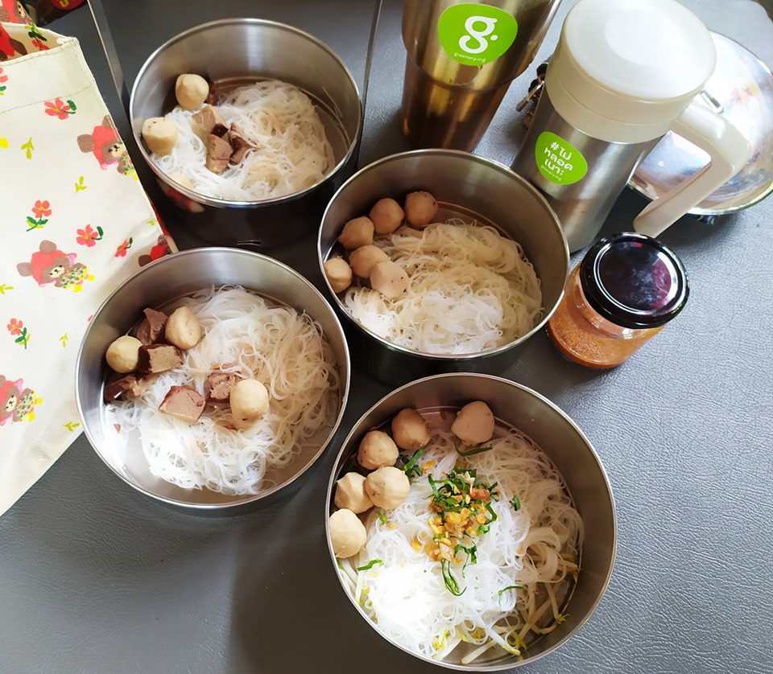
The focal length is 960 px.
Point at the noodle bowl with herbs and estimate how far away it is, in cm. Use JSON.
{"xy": [469, 549], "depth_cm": 46.9}
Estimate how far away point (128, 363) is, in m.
0.494
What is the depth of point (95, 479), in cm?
49.8
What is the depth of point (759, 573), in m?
0.513
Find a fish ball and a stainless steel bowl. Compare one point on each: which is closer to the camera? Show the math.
Fish ball: at (346, 533), depth ≈ 45.1 cm
Stainless steel bowl: at (559, 453), depth ≈ 49.9 cm
Comparison: 45.1 < 49.9
Closer to the camera: fish ball
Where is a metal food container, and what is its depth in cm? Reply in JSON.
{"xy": [163, 297], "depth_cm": 52.4}
